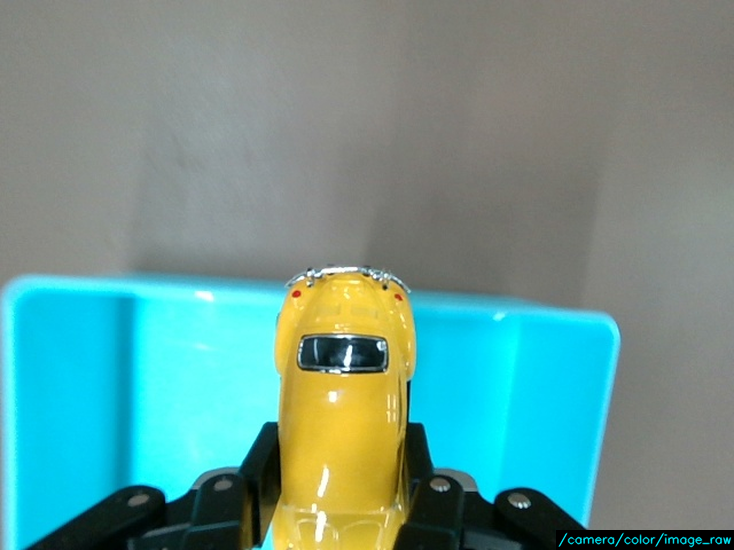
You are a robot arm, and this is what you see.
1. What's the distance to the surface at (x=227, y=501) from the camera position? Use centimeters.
10.8 cm
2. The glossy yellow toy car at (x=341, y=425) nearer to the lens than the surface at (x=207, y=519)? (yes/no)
no
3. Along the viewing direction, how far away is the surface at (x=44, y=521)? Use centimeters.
24.7 cm
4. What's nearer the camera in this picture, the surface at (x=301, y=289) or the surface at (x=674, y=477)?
the surface at (x=301, y=289)
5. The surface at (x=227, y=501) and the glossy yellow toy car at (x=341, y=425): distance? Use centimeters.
4.0 cm
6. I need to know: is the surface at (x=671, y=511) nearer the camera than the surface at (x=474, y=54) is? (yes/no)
no
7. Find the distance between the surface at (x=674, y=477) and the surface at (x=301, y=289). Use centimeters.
41.7 cm
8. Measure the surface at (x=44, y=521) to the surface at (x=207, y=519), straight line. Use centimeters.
22.5 cm
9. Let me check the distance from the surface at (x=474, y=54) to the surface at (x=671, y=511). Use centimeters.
42.9 cm
